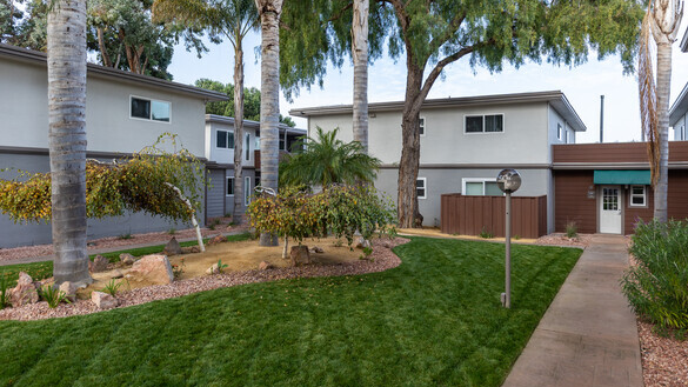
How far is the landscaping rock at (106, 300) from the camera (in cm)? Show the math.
Opposite edges: (91, 300), (117, 300)
True size ~ 36.6 cm
Size in the image = 117 - 91 = 26 px
Focal length ~ 420 px
Depth = focal length * true size / size in the image = 420 * 36.6 / 26 = 591.2 cm
